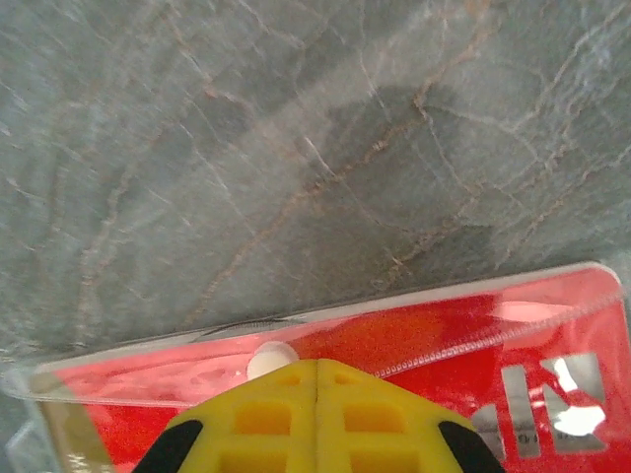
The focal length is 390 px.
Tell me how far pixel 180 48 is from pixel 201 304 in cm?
6.6

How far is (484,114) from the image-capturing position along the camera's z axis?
8.3 cm

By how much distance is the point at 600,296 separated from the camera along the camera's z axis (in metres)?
0.086

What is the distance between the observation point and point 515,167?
0.279 ft

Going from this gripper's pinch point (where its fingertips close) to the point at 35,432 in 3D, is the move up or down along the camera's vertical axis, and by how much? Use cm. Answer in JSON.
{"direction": "down", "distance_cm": 3.1}

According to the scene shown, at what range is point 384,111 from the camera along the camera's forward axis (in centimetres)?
8.7

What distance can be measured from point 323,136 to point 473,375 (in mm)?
67

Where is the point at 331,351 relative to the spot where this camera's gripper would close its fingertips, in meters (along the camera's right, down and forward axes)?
(0.003, -0.005, 0.004)

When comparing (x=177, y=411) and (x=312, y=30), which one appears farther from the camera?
(x=177, y=411)

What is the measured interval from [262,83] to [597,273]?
0.087 metres

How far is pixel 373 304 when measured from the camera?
3.74 inches

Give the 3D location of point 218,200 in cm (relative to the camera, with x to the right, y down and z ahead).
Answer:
(-2.6, -0.8, 9.8)

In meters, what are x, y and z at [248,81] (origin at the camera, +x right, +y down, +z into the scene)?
(-0.017, -0.036, 0.090)

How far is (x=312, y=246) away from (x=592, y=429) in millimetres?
79

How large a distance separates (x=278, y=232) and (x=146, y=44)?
5.5 centimetres

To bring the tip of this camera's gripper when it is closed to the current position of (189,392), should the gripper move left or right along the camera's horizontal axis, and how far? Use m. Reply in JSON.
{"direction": "left", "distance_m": 0.036}

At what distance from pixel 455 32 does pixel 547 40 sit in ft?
0.061

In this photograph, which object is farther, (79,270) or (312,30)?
(79,270)

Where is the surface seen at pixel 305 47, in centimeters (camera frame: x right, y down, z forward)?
(-0.3, -4.2, 8.6)

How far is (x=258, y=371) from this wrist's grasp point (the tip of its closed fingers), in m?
0.016

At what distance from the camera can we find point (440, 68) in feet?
0.271

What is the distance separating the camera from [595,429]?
89mm

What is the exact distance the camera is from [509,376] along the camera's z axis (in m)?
0.091

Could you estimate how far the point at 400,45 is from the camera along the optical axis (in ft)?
0.272
